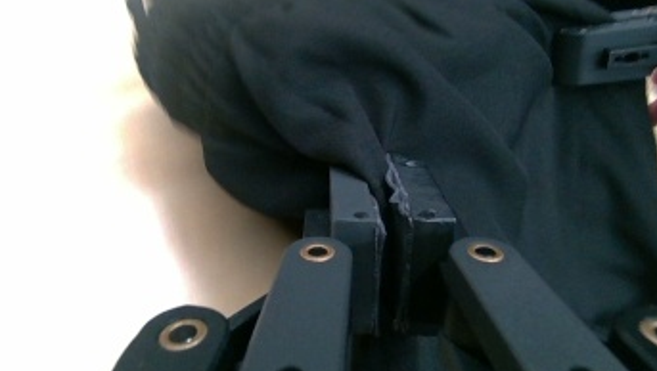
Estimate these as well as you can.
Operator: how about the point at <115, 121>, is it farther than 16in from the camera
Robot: No
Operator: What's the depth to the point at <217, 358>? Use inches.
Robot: Approximately 2.2in
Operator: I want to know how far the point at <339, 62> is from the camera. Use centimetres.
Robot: Approximately 11.7cm
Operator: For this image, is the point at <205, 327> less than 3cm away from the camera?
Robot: No
